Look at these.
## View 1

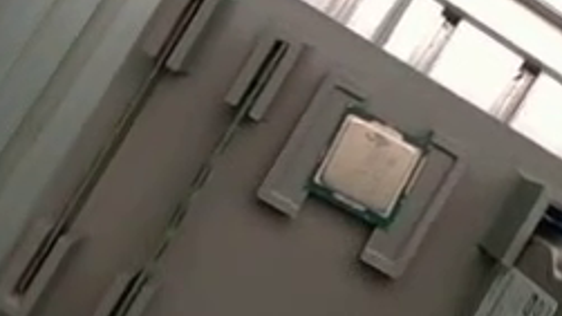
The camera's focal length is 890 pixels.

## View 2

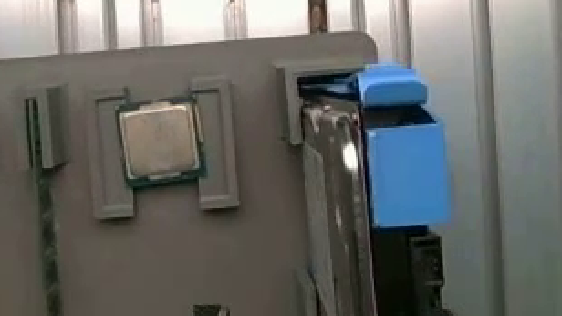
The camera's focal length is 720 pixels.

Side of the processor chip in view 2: left.
